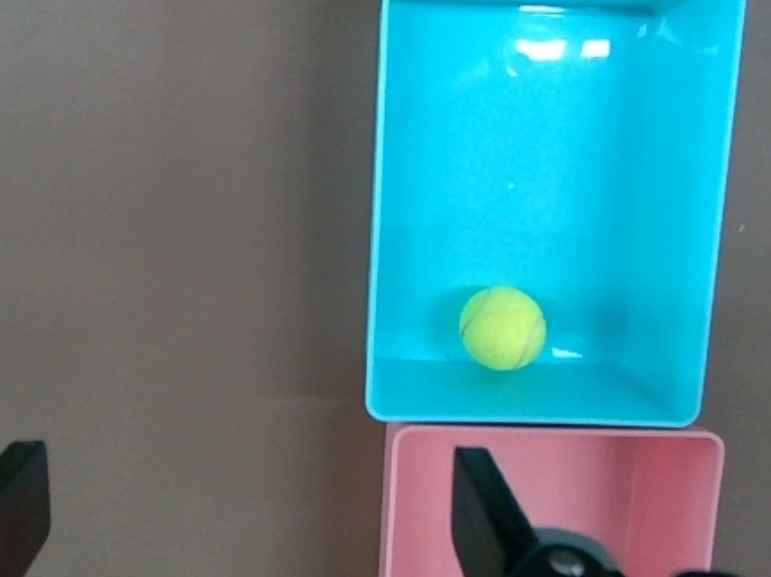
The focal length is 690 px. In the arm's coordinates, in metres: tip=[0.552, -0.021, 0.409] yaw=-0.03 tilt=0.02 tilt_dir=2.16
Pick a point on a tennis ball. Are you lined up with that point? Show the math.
Tennis ball: pixel (501, 319)
Spot straight below the gripper: (289, 233)
Gap right in the picture ≈ 0.165 m
Gap up in the picture ≈ -0.064 m
Picture right, in the arm's axes = (cos(yaw), sin(yaw)) = (cos(-0.03), sin(-0.03)) = (1.000, -0.030)
Picture up, in the arm's axes = (-sin(yaw), cos(yaw)) = (0.030, 1.000)
Move = gap right × picture right + gap up × picture up = 0.165 × (1.000, -0.030) + (-0.064) × (0.030, 1.000) = (0.163, -0.069) m
Goal = tip + move = (0.552, -0.021) + (0.163, -0.069) = (0.715, -0.090) m
Length of the move = √(0.163² + (-0.069)²) = 0.177 m
Lined up (within 0.02 m)? 0.177 ≥ 0.02, so no
